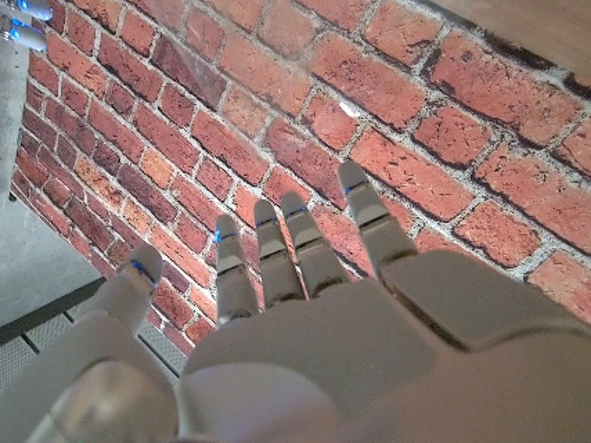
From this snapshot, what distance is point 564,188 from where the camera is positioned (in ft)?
1.511

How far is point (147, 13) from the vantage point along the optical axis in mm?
573

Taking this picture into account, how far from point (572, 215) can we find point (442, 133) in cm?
18.4

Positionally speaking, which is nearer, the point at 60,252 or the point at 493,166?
the point at 493,166

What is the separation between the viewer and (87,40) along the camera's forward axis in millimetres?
625

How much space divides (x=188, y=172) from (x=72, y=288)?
1307 millimetres

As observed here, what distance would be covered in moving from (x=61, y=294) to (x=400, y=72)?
1699 mm

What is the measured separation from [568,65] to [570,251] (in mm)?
215

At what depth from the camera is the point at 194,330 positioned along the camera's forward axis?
2.385 feet

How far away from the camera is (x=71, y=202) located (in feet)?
2.539

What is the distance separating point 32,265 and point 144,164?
925 mm

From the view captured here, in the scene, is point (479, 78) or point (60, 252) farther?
point (60, 252)

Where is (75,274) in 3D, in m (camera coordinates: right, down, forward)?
(-1.120, 0.249, 1.397)

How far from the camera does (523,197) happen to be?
18.58 inches

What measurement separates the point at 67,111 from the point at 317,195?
2.171 feet

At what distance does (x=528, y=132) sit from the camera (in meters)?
0.454

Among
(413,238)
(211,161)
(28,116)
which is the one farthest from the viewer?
(28,116)

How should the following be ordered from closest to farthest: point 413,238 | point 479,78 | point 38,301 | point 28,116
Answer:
point 479,78 → point 413,238 → point 28,116 → point 38,301

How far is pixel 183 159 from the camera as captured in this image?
24.47 inches

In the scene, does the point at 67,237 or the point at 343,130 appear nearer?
the point at 343,130

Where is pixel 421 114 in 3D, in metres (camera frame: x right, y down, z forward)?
(0.174, -0.141, 0.482)

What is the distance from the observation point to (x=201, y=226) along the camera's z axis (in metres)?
0.650

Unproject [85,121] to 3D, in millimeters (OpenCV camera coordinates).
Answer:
(-517, -227, 686)
